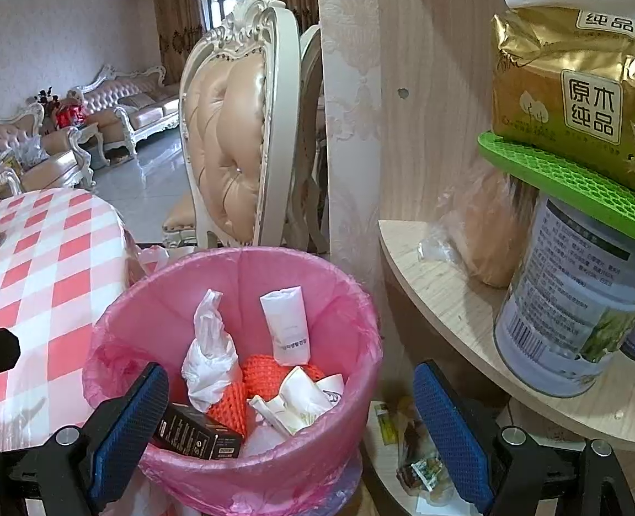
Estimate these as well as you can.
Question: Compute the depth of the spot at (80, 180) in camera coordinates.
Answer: roughly 2.596m

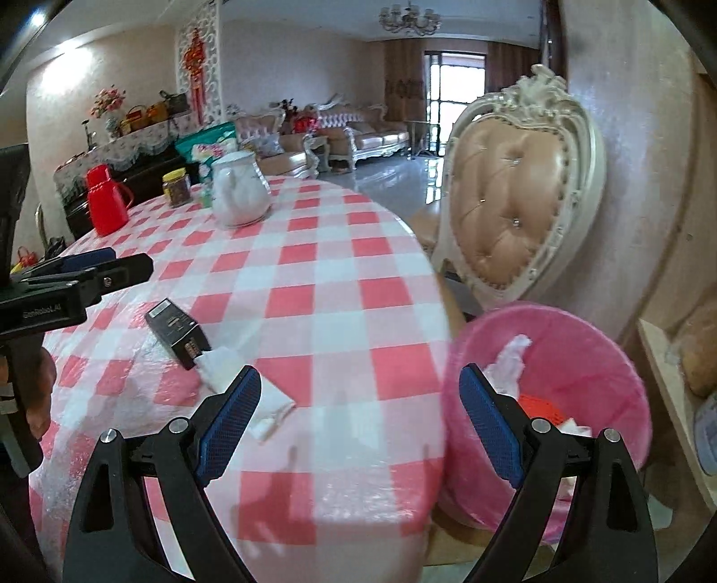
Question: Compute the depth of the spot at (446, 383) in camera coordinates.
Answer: roughly 0.215m

